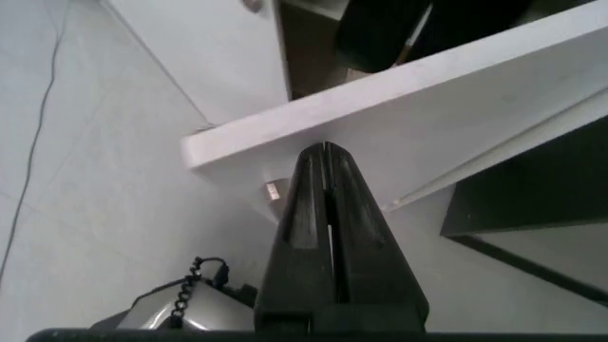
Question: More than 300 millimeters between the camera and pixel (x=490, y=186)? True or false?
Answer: True

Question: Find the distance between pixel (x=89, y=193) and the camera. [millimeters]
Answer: 1021 millimeters

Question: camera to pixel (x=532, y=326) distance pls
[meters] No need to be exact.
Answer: 0.87 meters

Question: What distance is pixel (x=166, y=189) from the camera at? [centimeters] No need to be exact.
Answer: 101 centimeters

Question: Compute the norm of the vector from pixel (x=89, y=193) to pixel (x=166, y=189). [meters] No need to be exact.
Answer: 0.26 meters

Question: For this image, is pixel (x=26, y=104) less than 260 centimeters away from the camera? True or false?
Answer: True

